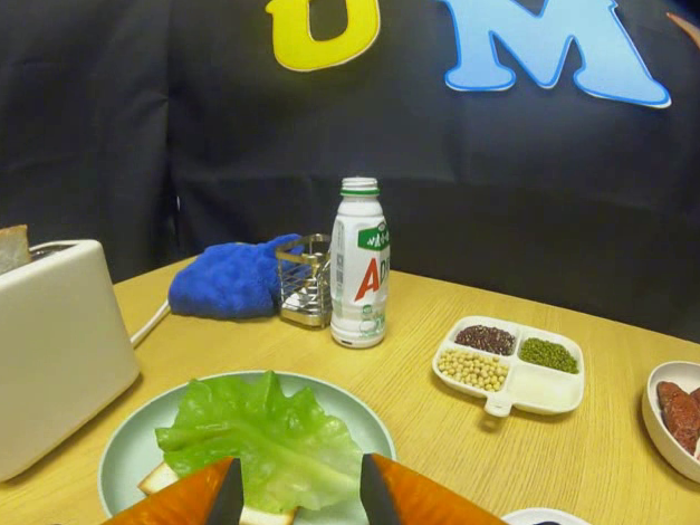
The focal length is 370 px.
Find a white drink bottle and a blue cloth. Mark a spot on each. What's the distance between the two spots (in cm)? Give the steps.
White drink bottle: at (358, 265), depth ≈ 36.9 cm
Blue cloth: at (232, 280), depth ≈ 49.1 cm
Difference in the image plane ≈ 15.4 cm
Depth difference = 49.1 - 36.9 = 12.2 cm
Straight-line distance = √(difference in the image plane² + depth difference²) = √(15.4² + 12.2²) = 19.6 cm
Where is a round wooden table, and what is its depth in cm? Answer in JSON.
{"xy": [584, 460], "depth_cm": 21.1}
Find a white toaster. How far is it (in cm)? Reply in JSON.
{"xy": [15, 365], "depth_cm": 20.8}
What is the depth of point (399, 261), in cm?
64.0
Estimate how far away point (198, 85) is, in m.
0.794
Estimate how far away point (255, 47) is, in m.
0.630
